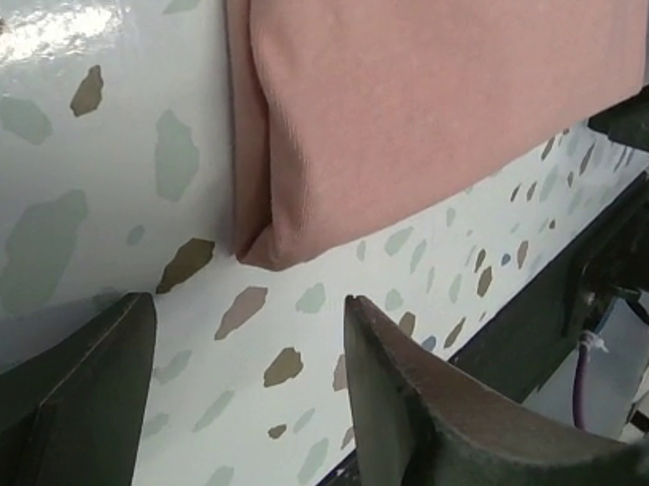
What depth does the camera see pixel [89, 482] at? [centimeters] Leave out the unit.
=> 9.5
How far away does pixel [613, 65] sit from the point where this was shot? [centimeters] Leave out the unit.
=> 26.6
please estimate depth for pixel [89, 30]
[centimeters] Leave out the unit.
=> 11.2
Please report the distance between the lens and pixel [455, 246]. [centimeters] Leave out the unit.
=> 27.9
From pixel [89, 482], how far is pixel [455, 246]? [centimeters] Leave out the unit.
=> 20.9
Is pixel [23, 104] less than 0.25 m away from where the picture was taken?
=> yes
